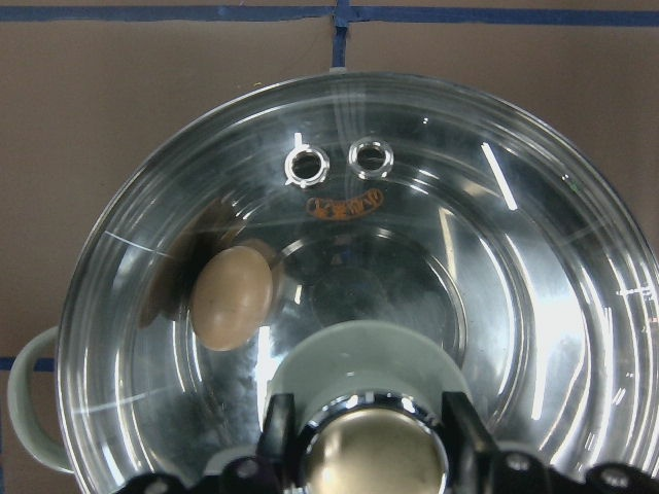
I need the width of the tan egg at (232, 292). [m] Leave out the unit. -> 0.040
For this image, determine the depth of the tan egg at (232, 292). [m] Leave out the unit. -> 0.241
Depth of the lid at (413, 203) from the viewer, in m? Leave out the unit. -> 0.263
